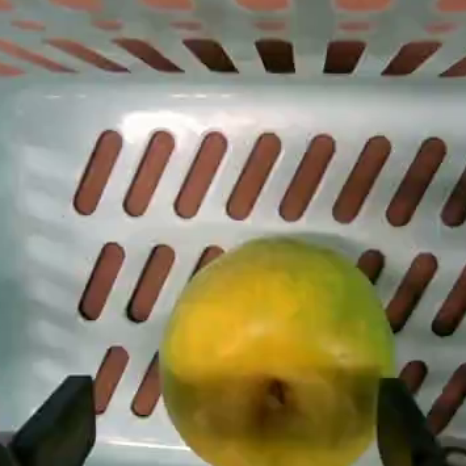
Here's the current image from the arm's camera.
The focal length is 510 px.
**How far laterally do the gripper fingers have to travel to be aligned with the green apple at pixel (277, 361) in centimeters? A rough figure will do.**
right by 1 centimetre

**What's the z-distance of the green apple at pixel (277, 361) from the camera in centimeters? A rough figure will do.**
15 centimetres

